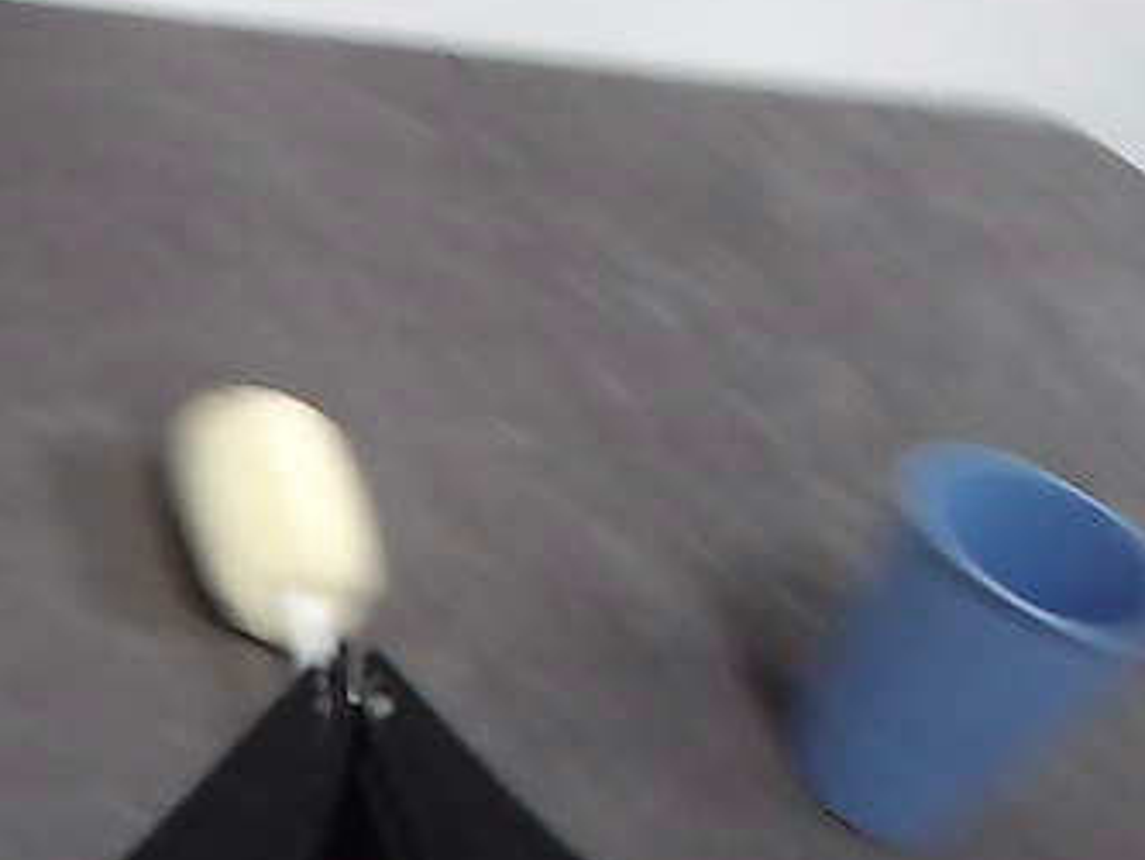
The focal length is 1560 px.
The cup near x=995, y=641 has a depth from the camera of 42 cm.
